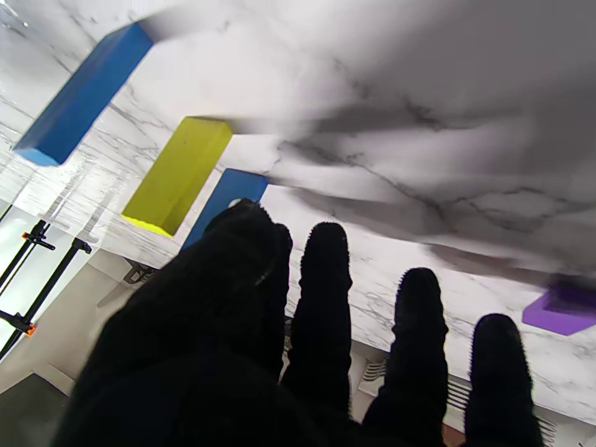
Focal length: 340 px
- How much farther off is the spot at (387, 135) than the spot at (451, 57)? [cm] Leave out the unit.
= 2.7
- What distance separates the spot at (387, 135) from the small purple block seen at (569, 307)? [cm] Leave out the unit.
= 10.1
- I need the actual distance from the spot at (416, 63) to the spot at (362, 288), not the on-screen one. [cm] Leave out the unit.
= 19.2
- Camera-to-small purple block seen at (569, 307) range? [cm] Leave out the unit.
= 12.3
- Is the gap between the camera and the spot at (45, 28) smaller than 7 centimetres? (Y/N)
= N
